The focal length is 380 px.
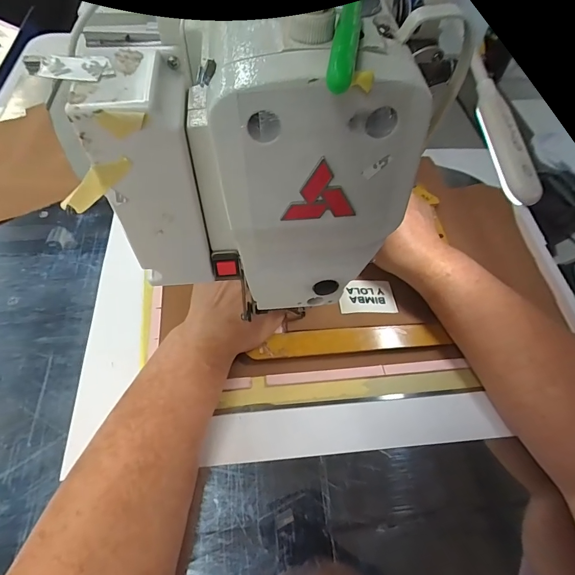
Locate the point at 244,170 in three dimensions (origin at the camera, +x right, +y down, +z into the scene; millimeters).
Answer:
(-20, -53, 170)

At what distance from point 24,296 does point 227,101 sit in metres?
0.344

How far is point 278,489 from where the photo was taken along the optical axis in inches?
11.63

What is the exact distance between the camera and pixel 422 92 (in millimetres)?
152

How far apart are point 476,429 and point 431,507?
0.580ft

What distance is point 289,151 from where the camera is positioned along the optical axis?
16.6 cm

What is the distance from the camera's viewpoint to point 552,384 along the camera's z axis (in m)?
0.284

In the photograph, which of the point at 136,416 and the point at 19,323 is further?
the point at 19,323

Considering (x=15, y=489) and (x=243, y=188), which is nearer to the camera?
(x=243, y=188)

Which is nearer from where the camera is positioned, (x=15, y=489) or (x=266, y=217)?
(x=266, y=217)

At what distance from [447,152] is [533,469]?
15.68 inches

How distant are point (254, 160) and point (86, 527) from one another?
0.226 metres

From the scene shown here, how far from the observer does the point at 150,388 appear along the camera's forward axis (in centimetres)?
27.6

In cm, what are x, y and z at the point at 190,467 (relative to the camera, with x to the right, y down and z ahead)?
(-7.1, 13.1, 27.2)

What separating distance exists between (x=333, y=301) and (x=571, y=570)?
272 millimetres

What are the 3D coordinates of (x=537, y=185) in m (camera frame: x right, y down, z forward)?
(0.169, -0.069, 0.254)

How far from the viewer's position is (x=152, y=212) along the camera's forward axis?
19.1 cm

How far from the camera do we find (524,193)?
255 mm

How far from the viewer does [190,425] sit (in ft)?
0.898

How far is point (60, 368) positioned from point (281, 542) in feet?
0.790

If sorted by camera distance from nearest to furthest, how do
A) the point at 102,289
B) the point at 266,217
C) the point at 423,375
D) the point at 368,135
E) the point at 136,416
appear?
the point at 368,135, the point at 266,217, the point at 136,416, the point at 423,375, the point at 102,289

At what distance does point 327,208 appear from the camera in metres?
0.190

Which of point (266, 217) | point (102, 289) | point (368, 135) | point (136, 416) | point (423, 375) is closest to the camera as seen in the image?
point (368, 135)
